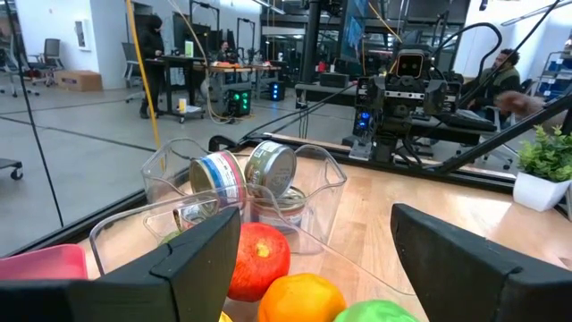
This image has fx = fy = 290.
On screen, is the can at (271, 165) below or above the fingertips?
above

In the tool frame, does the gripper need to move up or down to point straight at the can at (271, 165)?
down

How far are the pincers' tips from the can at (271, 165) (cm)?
27.6 cm

